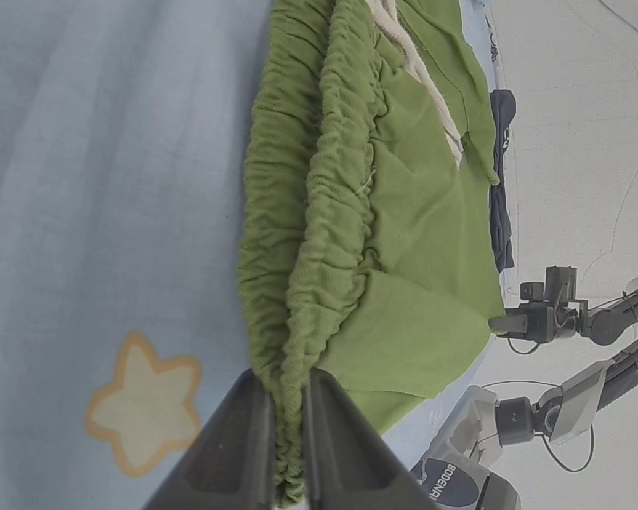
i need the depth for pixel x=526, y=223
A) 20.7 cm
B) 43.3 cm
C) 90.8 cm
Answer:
C
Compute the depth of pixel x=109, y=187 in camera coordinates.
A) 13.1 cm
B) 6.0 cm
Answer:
B
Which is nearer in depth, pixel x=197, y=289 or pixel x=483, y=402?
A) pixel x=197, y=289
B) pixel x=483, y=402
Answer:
A
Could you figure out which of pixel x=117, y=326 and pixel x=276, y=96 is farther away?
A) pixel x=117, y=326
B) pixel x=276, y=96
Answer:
B
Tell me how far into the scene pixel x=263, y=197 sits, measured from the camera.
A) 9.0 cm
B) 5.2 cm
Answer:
A
